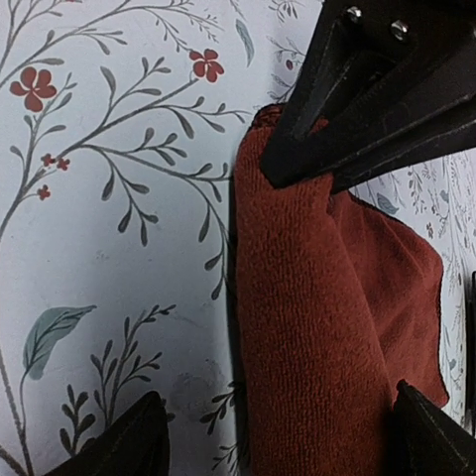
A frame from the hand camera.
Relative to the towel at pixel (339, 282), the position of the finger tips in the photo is lower.
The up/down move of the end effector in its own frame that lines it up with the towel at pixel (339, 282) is 3 cm up.
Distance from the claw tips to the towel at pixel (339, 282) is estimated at 4 cm.
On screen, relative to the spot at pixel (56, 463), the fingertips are higher.
